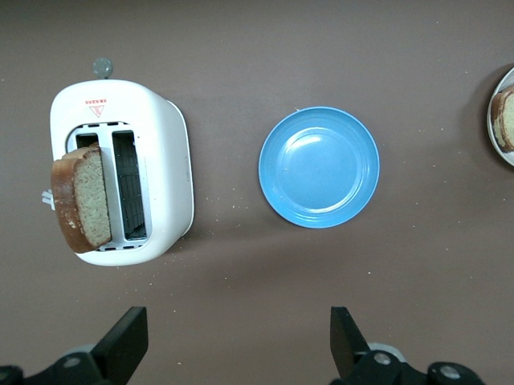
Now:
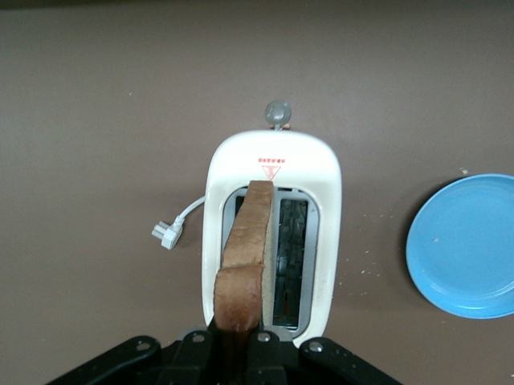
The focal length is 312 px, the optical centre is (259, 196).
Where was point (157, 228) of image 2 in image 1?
[44, 194]
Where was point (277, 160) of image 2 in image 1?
[100, 101]
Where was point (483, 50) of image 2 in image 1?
[292, 12]
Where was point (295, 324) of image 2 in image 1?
[144, 234]
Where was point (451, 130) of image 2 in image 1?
[281, 78]
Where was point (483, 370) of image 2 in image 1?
[345, 273]
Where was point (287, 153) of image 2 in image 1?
[108, 94]
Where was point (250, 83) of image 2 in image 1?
[110, 58]
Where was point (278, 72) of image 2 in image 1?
[132, 46]
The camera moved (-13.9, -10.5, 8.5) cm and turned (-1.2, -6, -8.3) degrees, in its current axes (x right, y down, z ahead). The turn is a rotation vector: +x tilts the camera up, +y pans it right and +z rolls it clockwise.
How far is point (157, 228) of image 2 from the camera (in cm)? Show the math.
Match in image 1: (44, 194)
Lens distortion: small
With the camera's turn undone = (44, 194) rotated by (1.2, 6, 8.3) degrees = (92, 161)
Disparity in y = 161 - 228 = -67 px
Pixels from centre = 161 - 196 = -35 px
Depth = (focal length · move down - pixels from centre · move ahead) / disparity = (312 · (-10.5) - (-35) · 8.5) / (-67) = (-3276 - (-297.5)) / (-67) = -2978.5 / (-67) = 44.5 cm
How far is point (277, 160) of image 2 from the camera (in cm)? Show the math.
Match in image 1: (100, 101)
Lens distortion: small
With the camera's turn undone = (100, 101) rotated by (1.2, 6, 8.3) degrees = (153, 79)
Disparity in x = 153 - 277 = -124 px
Pixels from centre = 153 - 259 = -106 px
Depth = (focal length · move right - pixels from centre · move ahead) / disparity = (312 · (-13.9) - (-106) · 8.5) / (-124) = (-4336.8 - (-901)) / (-124) = -3435.8 / (-124) = 27.7 cm
